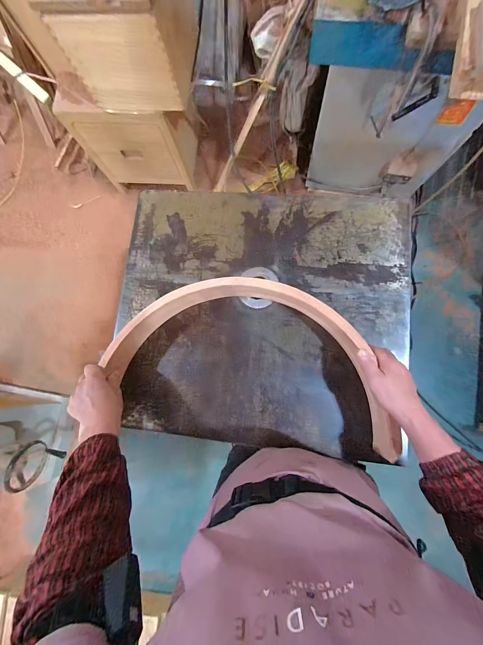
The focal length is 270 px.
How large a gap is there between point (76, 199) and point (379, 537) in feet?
6.55

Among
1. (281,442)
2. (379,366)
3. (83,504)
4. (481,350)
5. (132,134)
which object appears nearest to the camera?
(83,504)

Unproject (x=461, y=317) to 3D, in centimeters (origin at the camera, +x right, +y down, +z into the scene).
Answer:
(114.2, -2.5, 140.9)

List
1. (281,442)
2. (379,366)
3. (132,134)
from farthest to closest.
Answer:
1. (132,134)
2. (281,442)
3. (379,366)

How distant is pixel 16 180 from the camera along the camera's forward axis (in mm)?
1682

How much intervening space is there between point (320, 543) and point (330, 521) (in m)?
0.03

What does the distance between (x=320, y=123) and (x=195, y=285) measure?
970 mm

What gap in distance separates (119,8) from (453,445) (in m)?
1.22

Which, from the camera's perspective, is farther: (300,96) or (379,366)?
(300,96)

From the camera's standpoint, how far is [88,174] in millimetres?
1605

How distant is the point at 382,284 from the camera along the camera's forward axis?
0.58m

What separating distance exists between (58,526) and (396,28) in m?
1.15

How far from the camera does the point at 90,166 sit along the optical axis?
158.1cm

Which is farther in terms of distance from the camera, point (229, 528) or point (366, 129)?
point (366, 129)

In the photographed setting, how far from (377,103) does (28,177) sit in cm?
195.7

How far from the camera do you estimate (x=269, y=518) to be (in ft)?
0.94

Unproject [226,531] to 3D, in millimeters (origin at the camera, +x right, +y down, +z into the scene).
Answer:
(-16, 222, 289)

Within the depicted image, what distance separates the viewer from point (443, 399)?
4.410 feet

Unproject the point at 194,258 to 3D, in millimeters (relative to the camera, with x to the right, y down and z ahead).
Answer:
(-111, -150, 640)

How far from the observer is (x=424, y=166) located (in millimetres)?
1132

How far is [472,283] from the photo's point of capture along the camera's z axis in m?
1.37

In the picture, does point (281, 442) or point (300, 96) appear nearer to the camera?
point (281, 442)

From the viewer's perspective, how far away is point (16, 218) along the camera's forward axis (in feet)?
5.47
